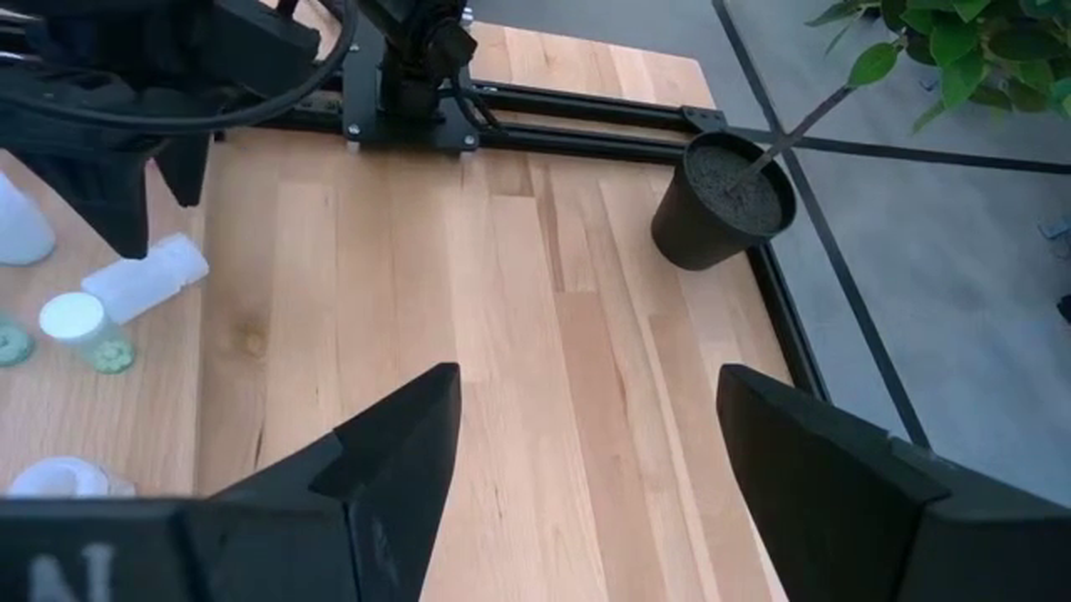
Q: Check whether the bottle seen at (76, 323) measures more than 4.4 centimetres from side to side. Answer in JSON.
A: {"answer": false}
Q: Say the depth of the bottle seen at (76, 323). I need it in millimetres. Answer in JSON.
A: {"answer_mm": 275}
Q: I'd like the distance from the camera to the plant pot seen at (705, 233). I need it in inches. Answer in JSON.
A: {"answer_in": 20}
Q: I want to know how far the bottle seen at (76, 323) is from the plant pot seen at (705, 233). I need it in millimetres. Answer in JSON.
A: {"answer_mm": 464}
